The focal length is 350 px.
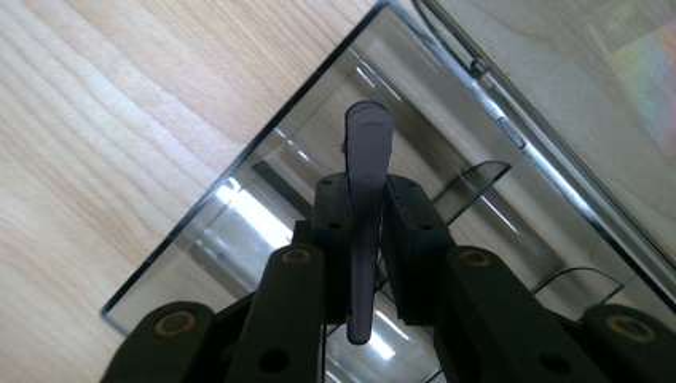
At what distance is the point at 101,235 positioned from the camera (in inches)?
5.79

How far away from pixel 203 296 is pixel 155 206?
0.044 meters

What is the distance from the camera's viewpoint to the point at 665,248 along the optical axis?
5.65 inches

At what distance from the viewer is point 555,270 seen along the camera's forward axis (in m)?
0.143

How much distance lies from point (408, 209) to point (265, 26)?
9.1 centimetres

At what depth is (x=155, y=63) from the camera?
13.2cm

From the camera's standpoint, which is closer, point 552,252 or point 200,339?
point 200,339

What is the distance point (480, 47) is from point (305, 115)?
0.071 metres

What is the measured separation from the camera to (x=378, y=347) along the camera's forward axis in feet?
0.505

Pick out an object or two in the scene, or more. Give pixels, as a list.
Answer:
- clear plastic organizer box [239, 192]

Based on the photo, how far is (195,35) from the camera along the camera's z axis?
13.0cm

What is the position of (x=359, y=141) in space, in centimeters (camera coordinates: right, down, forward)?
(0.6, -1.3, 9.0)

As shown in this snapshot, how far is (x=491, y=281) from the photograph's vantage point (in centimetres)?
6.4

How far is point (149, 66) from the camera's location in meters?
0.133

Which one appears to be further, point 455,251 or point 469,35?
point 469,35

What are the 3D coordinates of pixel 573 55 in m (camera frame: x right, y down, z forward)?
(0.089, -0.052, 0.129)

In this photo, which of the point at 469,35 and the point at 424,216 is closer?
the point at 424,216

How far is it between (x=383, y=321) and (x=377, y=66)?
10.6 cm
